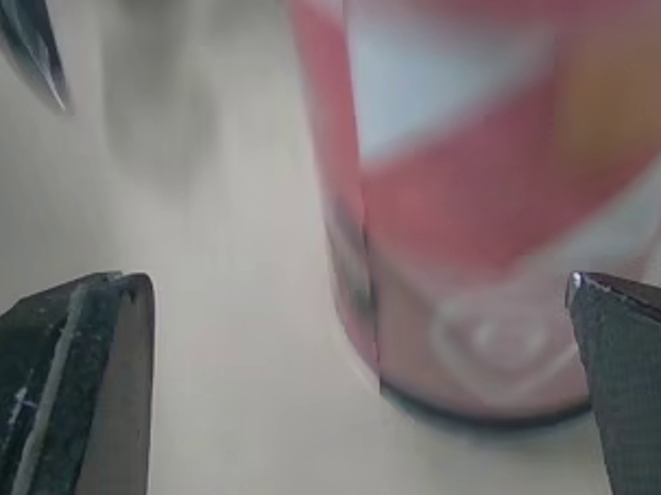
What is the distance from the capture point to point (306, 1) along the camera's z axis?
0.107 m

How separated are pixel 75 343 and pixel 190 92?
6.25 inches

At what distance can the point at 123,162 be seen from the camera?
0.210 meters

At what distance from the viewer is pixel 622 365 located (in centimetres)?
9.3

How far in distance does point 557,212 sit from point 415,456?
0.061 m

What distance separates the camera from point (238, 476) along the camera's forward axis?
0.513 ft

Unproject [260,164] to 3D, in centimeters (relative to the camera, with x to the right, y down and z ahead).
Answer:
(-1.7, -2.0, 20.3)

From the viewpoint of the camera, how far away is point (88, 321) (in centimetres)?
7.6

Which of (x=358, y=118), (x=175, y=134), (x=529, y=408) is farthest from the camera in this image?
(x=175, y=134)

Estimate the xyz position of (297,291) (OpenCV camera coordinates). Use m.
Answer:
(-0.007, 0.009, 0.179)

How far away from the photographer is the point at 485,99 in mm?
99

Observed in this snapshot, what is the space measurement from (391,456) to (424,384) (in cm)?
1.5

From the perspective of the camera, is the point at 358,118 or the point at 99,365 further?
the point at 358,118

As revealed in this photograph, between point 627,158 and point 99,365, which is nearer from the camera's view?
point 99,365

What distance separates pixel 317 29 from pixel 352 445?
0.081 m

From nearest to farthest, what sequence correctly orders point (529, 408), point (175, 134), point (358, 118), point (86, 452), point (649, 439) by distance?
point (86, 452) < point (649, 439) < point (358, 118) < point (529, 408) < point (175, 134)

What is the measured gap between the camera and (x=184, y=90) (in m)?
0.223

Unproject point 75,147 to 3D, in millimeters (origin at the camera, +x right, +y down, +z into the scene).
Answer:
(-66, -26, 216)

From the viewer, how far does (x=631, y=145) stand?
105 mm

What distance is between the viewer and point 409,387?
0.157 m

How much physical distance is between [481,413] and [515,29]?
0.267 ft

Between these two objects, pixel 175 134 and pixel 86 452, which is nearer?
pixel 86 452

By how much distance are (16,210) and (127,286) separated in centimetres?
13.3
